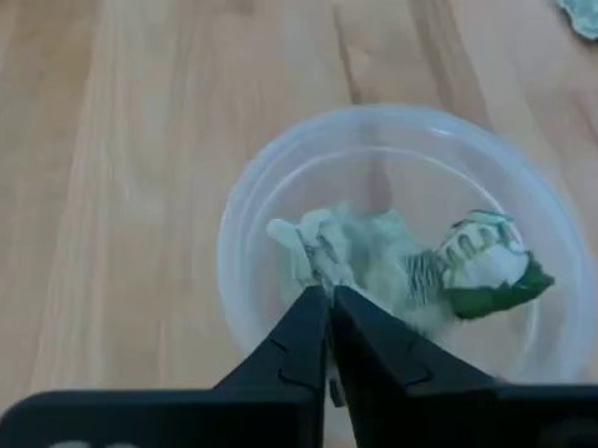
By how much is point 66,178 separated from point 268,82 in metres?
0.111

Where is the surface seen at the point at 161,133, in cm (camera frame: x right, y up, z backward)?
(-6.8, 4.5, -19.7)

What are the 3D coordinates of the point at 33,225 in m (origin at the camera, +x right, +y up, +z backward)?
(-0.117, -0.001, -0.173)

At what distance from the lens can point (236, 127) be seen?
0.657 ft

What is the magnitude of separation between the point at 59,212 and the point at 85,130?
0.153 ft

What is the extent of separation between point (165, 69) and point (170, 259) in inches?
4.43

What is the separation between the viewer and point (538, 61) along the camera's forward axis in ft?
0.746

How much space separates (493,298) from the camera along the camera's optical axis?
0.398 feet

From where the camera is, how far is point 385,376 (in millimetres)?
66

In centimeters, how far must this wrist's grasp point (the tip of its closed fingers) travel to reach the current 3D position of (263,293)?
5.6

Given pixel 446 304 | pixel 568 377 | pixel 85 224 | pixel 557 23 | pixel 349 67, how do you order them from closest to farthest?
pixel 446 304 < pixel 568 377 < pixel 85 224 < pixel 349 67 < pixel 557 23

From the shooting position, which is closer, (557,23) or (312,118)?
(312,118)

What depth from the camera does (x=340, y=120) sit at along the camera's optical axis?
0.193 m

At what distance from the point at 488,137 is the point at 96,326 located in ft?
0.629

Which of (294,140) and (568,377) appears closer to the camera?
(568,377)

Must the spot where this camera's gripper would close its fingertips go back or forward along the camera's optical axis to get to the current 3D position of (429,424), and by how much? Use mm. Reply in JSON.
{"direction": "back", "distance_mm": 58}

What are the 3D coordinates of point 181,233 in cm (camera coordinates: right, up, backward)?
(-5.1, -0.4, -17.3)

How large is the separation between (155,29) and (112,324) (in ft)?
0.561

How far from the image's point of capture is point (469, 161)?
0.619 feet

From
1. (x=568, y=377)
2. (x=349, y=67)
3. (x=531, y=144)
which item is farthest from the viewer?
(x=349, y=67)

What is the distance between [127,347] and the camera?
15.1cm

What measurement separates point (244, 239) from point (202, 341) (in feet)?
0.145

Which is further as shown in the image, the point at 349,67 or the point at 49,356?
the point at 349,67

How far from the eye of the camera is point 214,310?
0.520 ft

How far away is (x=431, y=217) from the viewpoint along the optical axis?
18.0 cm

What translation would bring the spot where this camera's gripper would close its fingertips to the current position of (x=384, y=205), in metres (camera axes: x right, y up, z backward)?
(0.031, 0.028, -0.072)

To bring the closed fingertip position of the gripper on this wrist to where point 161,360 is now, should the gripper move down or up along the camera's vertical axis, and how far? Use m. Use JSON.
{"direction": "down", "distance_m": 0.031}
